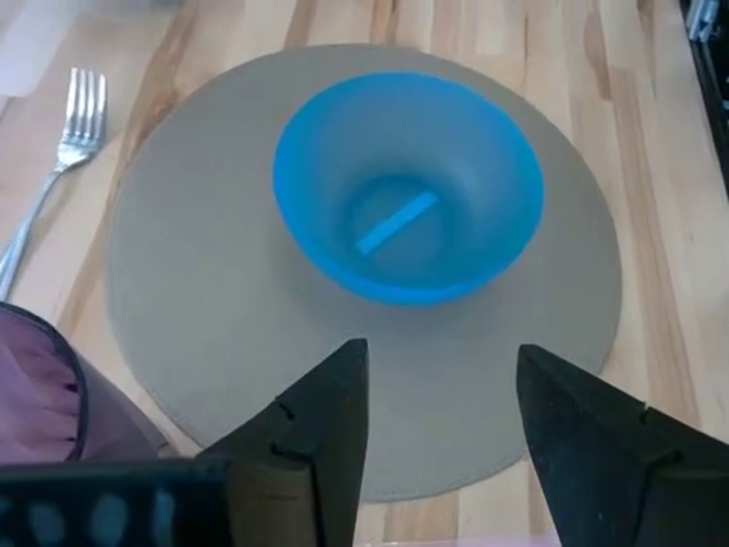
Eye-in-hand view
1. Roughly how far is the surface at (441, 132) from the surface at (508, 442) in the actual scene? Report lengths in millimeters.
Around 222 millimeters
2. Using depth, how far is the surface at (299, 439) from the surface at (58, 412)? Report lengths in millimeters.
Around 226 millimeters
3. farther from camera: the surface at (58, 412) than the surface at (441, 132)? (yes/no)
No
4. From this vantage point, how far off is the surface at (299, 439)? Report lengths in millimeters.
Around 65 millimeters
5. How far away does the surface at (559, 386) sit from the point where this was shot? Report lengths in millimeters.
Around 81 millimeters
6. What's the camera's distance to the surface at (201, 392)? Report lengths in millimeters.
Around 310 millimeters
